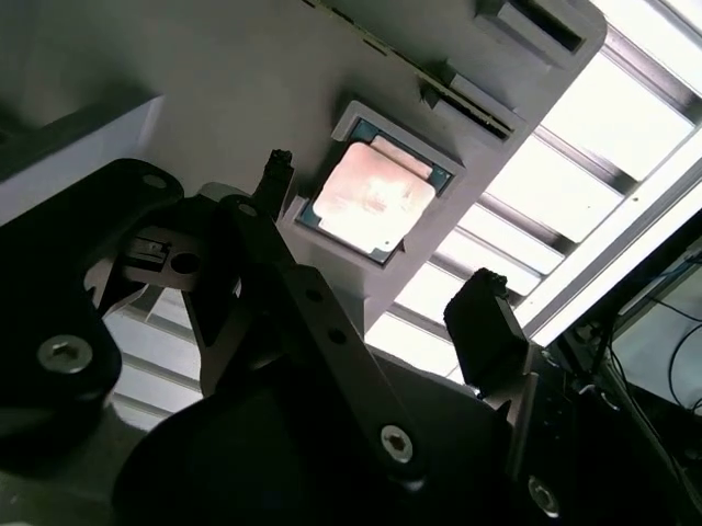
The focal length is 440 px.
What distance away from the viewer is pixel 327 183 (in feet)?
0.61

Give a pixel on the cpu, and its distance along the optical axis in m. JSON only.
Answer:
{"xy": [373, 198], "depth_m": 0.188}

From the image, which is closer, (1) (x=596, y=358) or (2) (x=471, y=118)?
(2) (x=471, y=118)

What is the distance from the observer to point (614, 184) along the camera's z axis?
207 millimetres

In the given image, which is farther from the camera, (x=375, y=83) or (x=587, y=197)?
(x=587, y=197)

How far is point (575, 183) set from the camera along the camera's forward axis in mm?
206

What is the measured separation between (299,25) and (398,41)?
0.126 ft

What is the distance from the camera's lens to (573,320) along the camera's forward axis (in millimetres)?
251

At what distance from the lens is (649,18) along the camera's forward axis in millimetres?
168

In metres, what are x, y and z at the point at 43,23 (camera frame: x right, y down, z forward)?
(-0.118, -0.092, 0.167)

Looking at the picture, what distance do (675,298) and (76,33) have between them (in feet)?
4.39

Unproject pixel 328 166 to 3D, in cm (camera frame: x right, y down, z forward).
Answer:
(-0.9, -4.3, 19.5)

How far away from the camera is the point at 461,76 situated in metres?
0.15

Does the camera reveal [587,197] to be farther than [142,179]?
Yes

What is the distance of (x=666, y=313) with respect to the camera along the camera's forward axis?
113.1 cm

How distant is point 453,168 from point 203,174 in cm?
11.2

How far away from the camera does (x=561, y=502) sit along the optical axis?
67mm

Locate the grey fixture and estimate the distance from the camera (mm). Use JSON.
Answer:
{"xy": [199, 65], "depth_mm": 174}
